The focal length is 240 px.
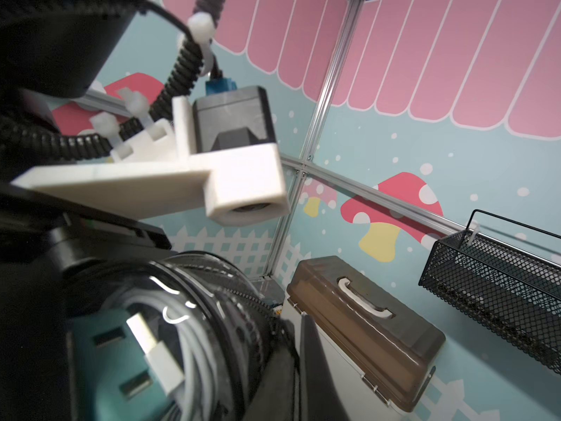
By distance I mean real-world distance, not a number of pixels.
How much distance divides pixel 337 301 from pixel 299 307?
0.338ft

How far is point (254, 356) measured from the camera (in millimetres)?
80

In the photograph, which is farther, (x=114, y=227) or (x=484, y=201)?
(x=484, y=201)

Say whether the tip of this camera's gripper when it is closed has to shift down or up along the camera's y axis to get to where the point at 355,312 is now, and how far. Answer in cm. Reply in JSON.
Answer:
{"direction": "down", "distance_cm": 14.4}

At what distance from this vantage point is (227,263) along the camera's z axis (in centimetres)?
9.8

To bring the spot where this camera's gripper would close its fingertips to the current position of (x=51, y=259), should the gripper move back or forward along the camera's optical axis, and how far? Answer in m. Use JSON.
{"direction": "back", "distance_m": 0.022}

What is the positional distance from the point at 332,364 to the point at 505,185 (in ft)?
1.599

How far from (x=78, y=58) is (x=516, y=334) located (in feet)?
1.617

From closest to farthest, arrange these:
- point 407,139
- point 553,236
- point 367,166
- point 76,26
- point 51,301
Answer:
point 51,301
point 76,26
point 553,236
point 407,139
point 367,166

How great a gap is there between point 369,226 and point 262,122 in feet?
2.097

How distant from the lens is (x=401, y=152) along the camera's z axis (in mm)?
615

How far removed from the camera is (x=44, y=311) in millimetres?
65

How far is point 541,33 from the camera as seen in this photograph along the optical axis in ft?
1.378

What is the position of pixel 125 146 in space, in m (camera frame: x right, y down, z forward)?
(-0.065, -0.025, 0.103)

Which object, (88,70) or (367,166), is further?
(367,166)

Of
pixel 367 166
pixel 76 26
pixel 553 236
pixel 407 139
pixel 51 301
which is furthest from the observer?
pixel 367 166

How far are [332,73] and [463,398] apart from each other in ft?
2.878

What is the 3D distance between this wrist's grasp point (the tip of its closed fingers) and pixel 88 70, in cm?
14.5

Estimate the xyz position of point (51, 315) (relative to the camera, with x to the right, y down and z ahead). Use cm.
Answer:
(-6.0, 2.6, 6.6)

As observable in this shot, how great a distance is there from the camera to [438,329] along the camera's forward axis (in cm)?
48.7

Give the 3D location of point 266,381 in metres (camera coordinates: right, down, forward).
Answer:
(-0.004, 0.044, 0.066)

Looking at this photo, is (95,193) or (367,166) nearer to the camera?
(95,193)

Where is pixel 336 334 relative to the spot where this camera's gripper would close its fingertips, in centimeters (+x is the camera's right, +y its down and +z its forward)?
(11.4, 19.8, 40.5)

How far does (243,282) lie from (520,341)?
40.6 centimetres

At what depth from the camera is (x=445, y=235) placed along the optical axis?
0.518 meters

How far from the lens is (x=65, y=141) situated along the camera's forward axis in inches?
3.94

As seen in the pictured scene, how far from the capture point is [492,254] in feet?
1.380
